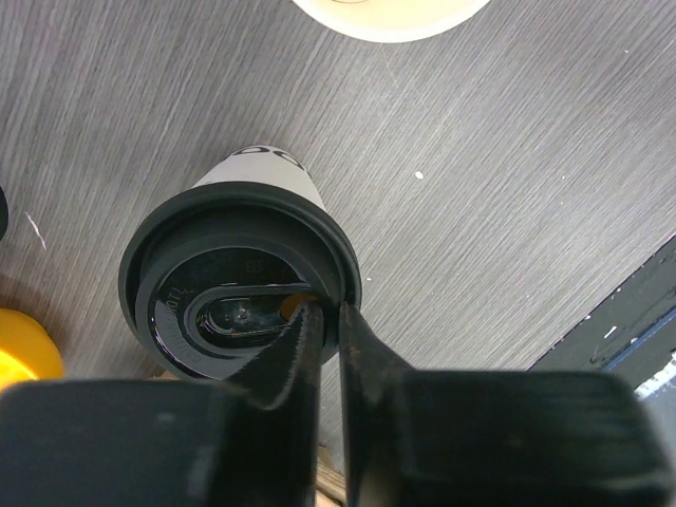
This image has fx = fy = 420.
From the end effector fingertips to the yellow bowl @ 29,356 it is 0.20 meters.
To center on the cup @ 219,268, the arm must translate left.
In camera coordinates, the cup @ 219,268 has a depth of 0.14 meters.
